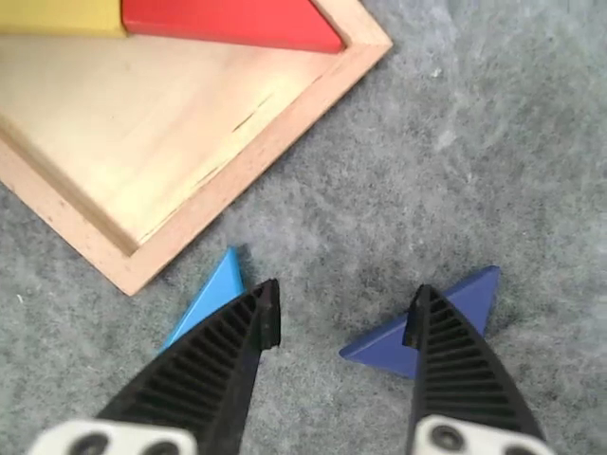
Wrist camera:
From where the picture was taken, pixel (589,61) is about 0.16 meters away.
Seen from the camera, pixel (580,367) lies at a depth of 0.17 meters.
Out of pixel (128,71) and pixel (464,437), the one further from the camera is pixel (128,71).
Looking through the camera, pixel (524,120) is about 0.16 meters away.
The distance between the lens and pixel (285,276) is 0.16 meters.
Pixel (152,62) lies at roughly 0.14 meters from the camera.
